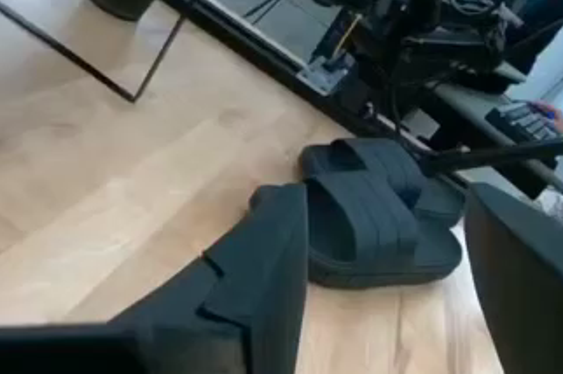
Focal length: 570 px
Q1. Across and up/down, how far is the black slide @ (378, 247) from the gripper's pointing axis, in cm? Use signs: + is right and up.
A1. (2.4, -20.7)

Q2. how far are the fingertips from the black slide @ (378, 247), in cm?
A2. 35.7

